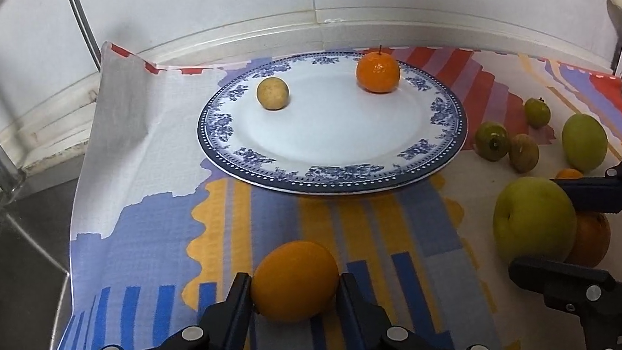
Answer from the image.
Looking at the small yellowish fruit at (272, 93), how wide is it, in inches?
~1.1 in

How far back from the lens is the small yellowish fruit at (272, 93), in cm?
~21.8 cm

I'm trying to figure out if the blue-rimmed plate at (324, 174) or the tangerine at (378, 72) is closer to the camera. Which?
the blue-rimmed plate

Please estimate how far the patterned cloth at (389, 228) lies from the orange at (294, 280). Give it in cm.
~6.7 cm

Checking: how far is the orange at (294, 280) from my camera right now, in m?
~0.105 m

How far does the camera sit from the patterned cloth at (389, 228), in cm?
~14.6 cm

